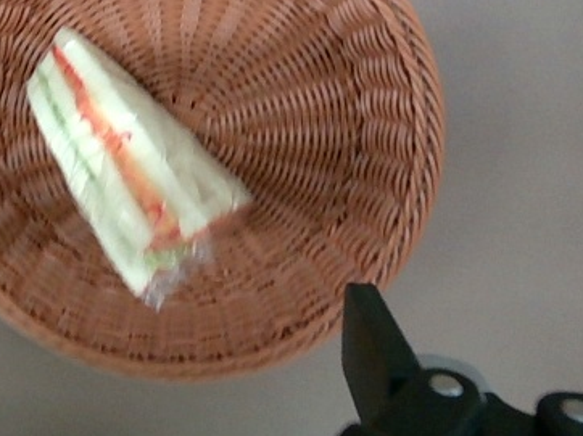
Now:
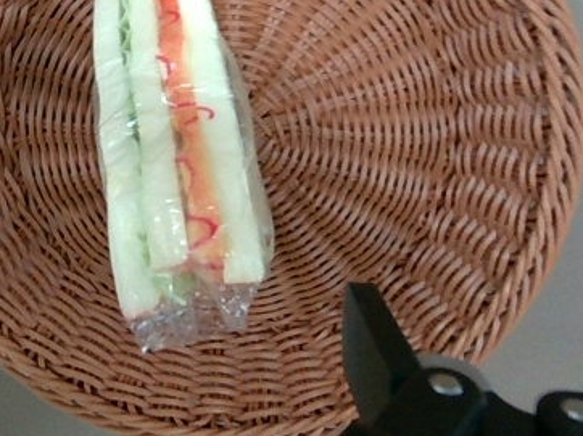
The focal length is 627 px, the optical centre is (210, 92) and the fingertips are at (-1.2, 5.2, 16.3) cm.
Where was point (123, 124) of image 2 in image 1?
[80, 173]
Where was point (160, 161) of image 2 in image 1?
[111, 183]
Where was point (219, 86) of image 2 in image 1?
[126, 113]
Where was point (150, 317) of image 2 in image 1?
[152, 286]
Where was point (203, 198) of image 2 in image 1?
[145, 192]
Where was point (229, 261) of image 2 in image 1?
[181, 224]
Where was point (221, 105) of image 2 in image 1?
[132, 126]
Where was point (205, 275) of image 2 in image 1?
[170, 242]
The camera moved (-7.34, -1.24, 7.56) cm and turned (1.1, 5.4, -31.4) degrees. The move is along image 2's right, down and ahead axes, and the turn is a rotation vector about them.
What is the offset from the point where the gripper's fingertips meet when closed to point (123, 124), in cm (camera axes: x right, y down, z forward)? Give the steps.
Match in image 1: (80, 173)
Lens distortion: small
Corrected for the turn = (80, 173) rotated by (-1.1, -5.4, 31.4) degrees = (-8, 89)
Disparity in x = -8 - 123 = -131 px
Pixels from centre = -8 - 210 = -218 px
Depth = (focal length · move right - pixels from centre · move ahead) / disparity = (627 · (-7.34) - (-218) · 7.56) / (-131) = (-4602.18 - (-1648.08)) / (-131) = -2954.1 / (-131) = 22.6 cm
Right of the camera = (x - centre x) · depth / focal length = (123 - 210) · 22.6 / 627 = -3.1 cm
Down from the camera = (y - centre y) · depth / focal length = (124 - 92) · 22.6 / 627 = 1.2 cm
From the fingertips = (right, down, depth) - fingertips = (-3.1, 1.2, 22.6) - (-1.2, 5.2, 16.3) = (-1.9, -4.0, 6.3) cm
Would the fingertips close on that exact spot? no
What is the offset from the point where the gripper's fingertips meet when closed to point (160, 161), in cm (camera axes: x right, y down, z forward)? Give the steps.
Match in image 1: (111, 183)
Lens distortion: small
Corrected for the turn = (111, 183) rotated by (-1.1, -5.4, 31.4) degrees = (15, 114)
Disparity in x = 15 - 160 = -145 px
Pixels from centre = 15 - 210 = -195 px
Depth = (focal length · move right - pixels from centre · move ahead) / disparity = (627 · (-7.34) - (-195) · 7.56) / (-145) = (-4602.18 - (-1474.2)) / (-145) = -3127.98 / (-145) = 21.6 cm
Right of the camera = (x - centre x) · depth / focal length = (160 - 210) · 21.6 / 627 = -1.7 cm
Down from the camera = (y - centre y) · depth / focal length = (161 - 92) · 21.6 / 627 = 2.4 cm
From the fingertips = (right, down, depth) - fingertips = (-1.7, 2.4, 21.6) - (-1.2, 5.2, 16.3) = (-0.5, -2.8, 5.3) cm
Would the fingertips close on that exact spot? no
